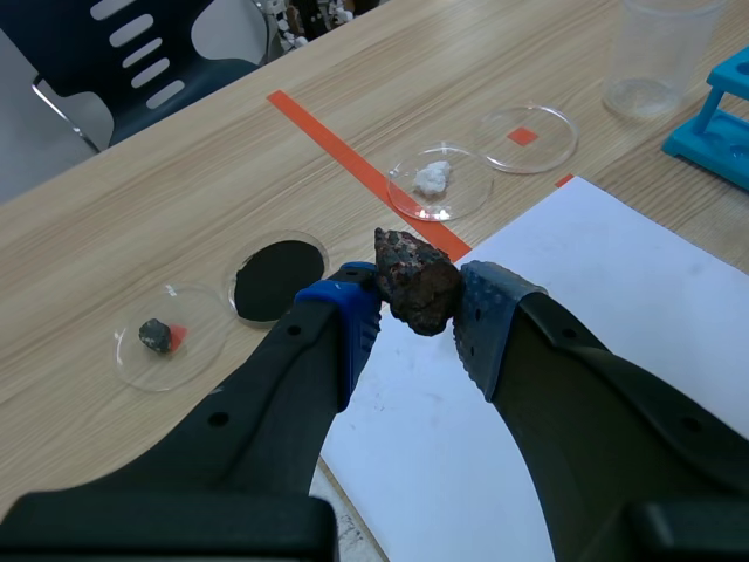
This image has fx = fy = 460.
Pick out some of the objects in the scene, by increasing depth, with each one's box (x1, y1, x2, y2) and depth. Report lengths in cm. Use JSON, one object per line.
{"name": "white paper sheet", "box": [323, 178, 749, 562], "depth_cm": 27.2}
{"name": "small dark gray rock", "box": [138, 318, 171, 355], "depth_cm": 34.0}
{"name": "clear plastic cup", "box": [603, 0, 726, 117], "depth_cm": 36.5}
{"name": "blue test tube rack", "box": [664, 47, 749, 190], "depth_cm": 36.6}
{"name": "clear petri dish", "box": [114, 285, 231, 391], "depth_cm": 36.8}
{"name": "clear petri dish", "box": [222, 231, 329, 329], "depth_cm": 37.4}
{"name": "white powder clump", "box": [413, 160, 451, 197], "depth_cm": 39.3}
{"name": "clear petri dish", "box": [386, 142, 494, 221], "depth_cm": 39.5}
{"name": "clear petri dish", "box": [475, 104, 579, 173], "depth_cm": 42.4}
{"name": "dark blue chair", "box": [0, 0, 259, 152], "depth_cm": 105.6}

